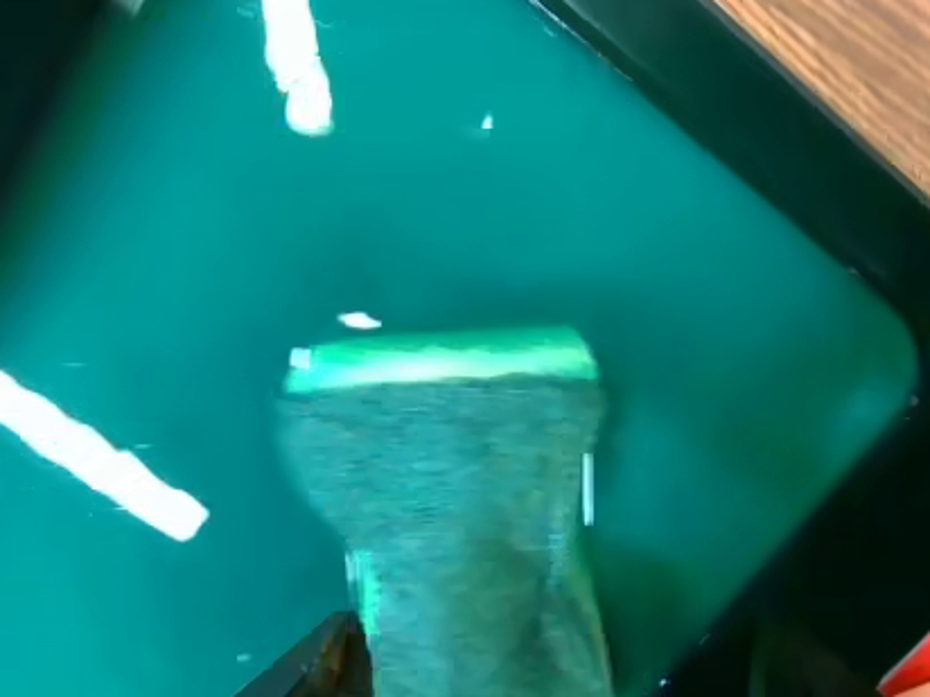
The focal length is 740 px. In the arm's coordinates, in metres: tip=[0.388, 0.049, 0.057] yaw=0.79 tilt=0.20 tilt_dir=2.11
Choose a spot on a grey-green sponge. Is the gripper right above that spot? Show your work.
Grey-green sponge: pixel (450, 479)
Where the gripper would land: (548, 517)
Gap right in the picture ≈ -0.017 m
Gap up in the picture ≈ 0.009 m
Picture right, in the arm's axes = (cos(yaw), sin(yaw)) = (cos(0.79), sin(0.79)) = (0.704, 0.710)
Picture up, in the arm's axes = (-sin(yaw), cos(yaw)) = (-0.710, 0.704)
Move = gap right × picture right + gap up × picture up = -0.017 × (0.704, 0.710) + 0.009 × (-0.710, 0.704) = (-0.018, -0.006) m
Goal = tip + move = (0.388, 0.049) + (-0.018, -0.006) = (0.370, 0.043) m
Distance to move = √((-0.018)² + (-0.006)²) = 0.019 m
Lined up (within 0.02 m)? 0.019 < 0.02, so yes
